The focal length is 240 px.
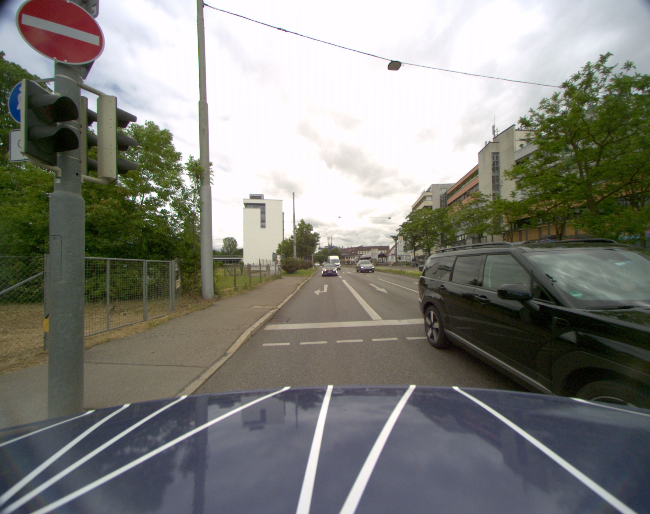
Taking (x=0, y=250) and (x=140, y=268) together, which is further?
(x=0, y=250)

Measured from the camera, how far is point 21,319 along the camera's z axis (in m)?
6.31

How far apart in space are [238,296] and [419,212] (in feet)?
164

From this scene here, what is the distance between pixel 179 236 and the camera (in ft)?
30.1

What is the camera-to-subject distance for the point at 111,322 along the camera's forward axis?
656 centimetres

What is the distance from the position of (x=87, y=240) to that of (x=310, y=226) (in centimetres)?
3422

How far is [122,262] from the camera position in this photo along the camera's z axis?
27.1 ft

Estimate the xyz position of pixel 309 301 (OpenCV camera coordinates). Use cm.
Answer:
(-64, 195, 1054)

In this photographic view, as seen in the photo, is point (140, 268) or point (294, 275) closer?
point (140, 268)

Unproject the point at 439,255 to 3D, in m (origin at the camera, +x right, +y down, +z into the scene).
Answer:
(33.86, -0.42, 71.14)

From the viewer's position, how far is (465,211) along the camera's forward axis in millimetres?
44532

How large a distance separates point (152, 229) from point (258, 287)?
22.7ft

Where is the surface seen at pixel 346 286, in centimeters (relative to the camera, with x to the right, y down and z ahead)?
(144, 195, 1598)

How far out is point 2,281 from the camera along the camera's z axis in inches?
273

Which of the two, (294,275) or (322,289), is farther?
(294,275)

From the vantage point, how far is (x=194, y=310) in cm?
810

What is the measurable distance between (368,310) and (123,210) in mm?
8674

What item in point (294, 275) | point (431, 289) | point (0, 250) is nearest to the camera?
point (431, 289)

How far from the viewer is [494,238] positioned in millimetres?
46791

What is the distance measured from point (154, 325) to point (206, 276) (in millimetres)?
2604

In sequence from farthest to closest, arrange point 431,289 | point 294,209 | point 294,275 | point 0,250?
point 294,209, point 294,275, point 0,250, point 431,289

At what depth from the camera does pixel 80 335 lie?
5.63 meters

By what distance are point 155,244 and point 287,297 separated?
5535mm
